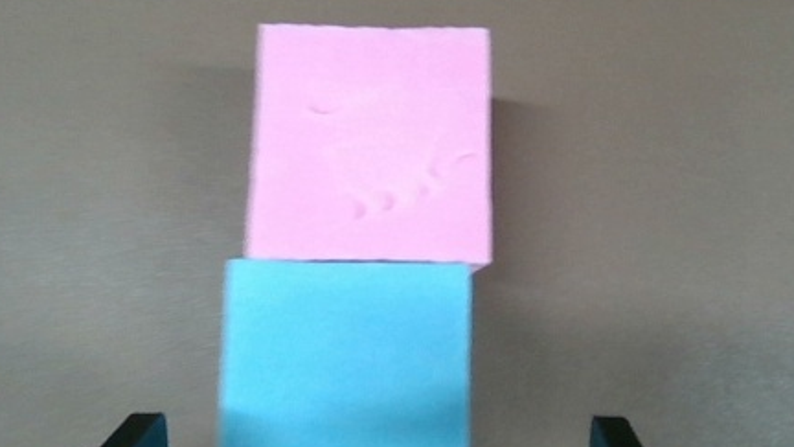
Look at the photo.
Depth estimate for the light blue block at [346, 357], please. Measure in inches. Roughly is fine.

roughly 7 in

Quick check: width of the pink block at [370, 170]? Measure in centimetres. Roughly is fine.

roughly 6 cm

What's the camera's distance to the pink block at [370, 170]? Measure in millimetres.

roughly 183 mm

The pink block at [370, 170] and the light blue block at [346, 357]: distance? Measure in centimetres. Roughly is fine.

roughly 5 cm

